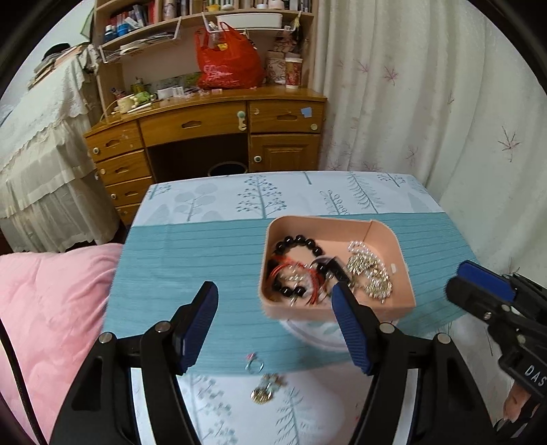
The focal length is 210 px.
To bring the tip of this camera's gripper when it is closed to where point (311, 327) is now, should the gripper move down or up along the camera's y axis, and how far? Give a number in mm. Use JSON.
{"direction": "down", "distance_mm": 75}

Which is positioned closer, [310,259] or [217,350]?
[217,350]

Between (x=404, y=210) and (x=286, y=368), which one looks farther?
(x=404, y=210)

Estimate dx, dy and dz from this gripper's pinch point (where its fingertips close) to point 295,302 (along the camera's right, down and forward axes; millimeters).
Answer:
(28, 48, 108)

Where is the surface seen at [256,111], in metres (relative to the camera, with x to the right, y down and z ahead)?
(-0.068, -0.509, 0.784)

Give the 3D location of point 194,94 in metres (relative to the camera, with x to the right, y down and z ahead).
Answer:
(-0.374, -0.657, 0.801)

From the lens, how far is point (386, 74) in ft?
1.406

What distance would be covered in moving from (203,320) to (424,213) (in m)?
0.459

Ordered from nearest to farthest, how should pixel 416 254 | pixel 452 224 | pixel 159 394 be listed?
pixel 159 394 → pixel 416 254 → pixel 452 224

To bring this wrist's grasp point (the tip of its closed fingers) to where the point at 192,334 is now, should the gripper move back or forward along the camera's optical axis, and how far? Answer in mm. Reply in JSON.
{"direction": "back", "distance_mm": 56}

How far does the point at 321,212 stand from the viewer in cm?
35.3

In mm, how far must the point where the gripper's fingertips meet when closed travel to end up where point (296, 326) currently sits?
121

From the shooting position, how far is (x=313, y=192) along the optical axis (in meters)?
0.390

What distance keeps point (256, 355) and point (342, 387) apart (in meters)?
0.102

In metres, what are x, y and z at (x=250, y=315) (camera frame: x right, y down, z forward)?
(-0.025, 0.097, 0.232)

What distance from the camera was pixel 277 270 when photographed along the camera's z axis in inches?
9.18

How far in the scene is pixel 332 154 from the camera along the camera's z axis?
0.866 metres

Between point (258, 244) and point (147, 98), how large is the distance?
1.144m

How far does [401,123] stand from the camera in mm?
486

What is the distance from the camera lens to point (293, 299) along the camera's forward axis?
0.787 feet

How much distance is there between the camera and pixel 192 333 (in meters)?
0.074

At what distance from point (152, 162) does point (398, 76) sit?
1.089 m

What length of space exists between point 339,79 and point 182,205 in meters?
0.781

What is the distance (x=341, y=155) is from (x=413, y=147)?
363 mm

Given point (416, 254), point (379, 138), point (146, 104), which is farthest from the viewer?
point (146, 104)

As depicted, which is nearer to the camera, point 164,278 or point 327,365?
point 327,365

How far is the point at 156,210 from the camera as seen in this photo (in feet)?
1.150
